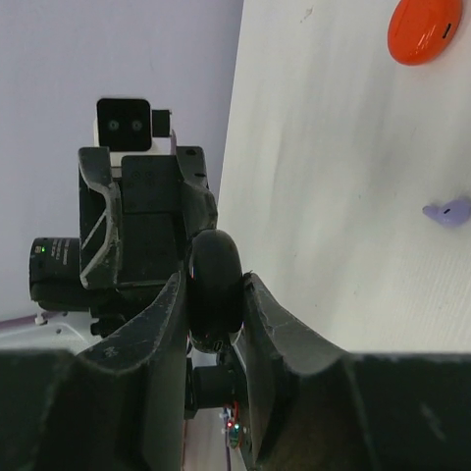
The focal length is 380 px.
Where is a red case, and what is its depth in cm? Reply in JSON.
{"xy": [424, 27], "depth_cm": 23.1}
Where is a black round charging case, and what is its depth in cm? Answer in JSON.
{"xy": [217, 285], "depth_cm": 13.3}
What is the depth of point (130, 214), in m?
0.254
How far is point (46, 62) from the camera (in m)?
0.642
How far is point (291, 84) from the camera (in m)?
0.449
